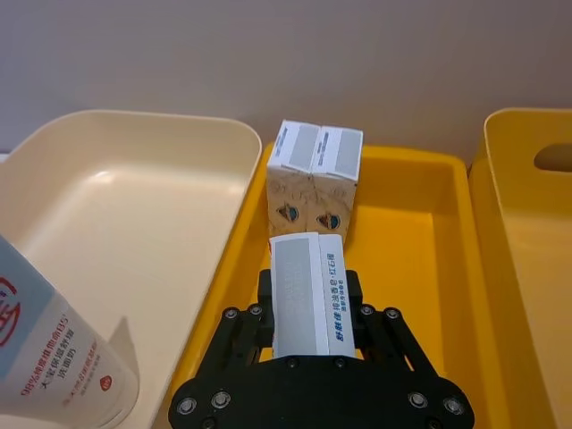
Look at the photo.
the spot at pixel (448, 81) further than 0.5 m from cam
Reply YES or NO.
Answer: NO
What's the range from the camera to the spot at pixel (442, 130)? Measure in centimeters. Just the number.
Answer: 31
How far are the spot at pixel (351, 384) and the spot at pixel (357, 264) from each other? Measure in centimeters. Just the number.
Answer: 22
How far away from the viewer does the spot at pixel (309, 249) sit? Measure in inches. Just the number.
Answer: 6
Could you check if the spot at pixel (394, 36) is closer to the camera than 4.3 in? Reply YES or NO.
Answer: NO
